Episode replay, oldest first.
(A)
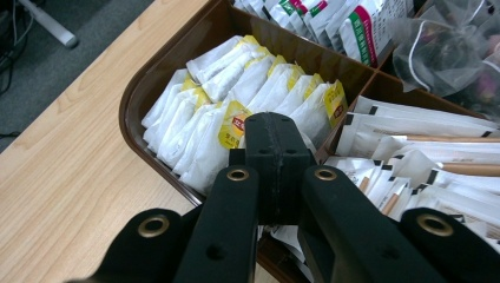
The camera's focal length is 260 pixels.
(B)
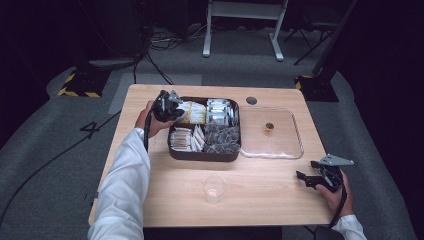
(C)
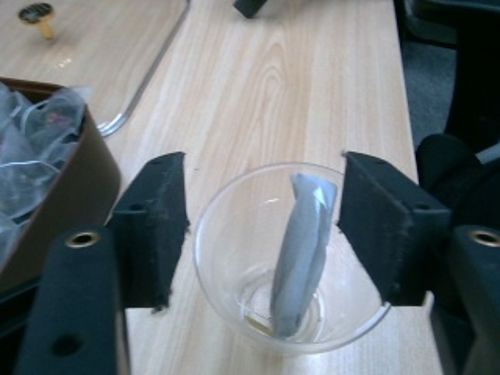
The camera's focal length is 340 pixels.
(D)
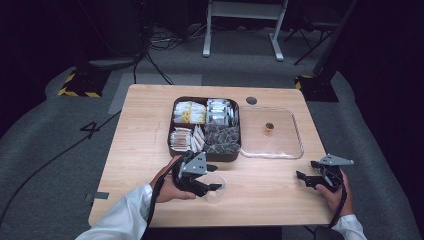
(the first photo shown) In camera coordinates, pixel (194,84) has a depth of 0.199 m.
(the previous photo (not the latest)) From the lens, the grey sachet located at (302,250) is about 0.116 m away.
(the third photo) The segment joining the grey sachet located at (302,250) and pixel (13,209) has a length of 0.147 m.
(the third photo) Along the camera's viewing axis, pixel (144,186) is 0.089 m out.
